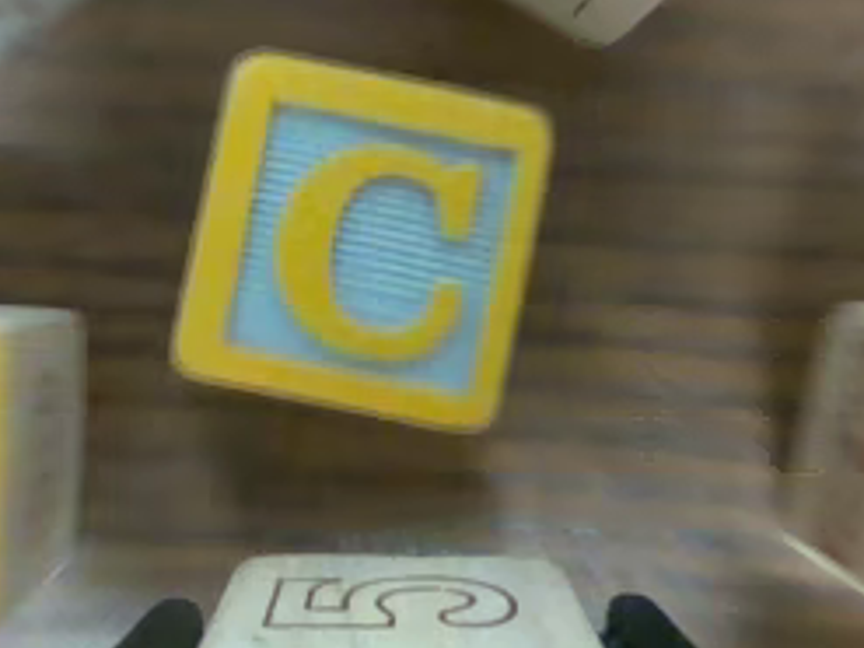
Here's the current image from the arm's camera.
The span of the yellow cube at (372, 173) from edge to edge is 0.030 m.
